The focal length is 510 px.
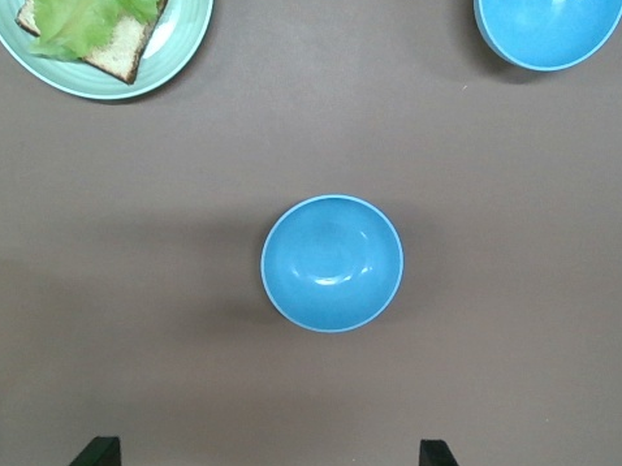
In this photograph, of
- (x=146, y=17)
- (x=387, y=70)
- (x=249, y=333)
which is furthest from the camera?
(x=249, y=333)

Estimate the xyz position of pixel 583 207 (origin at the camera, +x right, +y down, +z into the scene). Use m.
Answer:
(0.288, -0.026, 0.536)

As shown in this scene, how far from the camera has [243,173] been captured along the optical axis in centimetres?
50.0

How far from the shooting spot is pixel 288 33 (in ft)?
1.561

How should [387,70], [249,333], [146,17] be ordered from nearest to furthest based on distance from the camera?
[146,17] → [387,70] → [249,333]

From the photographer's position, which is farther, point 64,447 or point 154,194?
point 64,447

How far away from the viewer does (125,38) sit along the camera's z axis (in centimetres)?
45.2

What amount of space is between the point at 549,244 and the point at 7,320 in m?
0.577

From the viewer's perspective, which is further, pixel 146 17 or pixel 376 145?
pixel 376 145

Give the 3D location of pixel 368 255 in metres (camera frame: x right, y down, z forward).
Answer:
(0.058, 0.024, 0.513)

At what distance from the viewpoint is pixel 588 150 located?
52.3 cm

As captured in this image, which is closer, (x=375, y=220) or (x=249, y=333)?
(x=375, y=220)

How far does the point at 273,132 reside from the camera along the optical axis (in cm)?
49.3

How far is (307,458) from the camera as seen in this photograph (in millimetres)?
575

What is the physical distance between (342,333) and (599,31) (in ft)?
1.233

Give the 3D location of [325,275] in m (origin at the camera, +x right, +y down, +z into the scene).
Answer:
(0.015, 0.044, 0.523)

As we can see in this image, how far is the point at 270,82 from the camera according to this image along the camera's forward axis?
48.4 centimetres

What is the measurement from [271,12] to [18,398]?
1.566 feet

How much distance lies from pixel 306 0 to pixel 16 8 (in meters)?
0.255

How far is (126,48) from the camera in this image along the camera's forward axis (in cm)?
45.4

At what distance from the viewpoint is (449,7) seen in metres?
0.483

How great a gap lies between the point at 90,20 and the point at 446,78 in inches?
12.87

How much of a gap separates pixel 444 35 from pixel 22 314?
1.654 feet
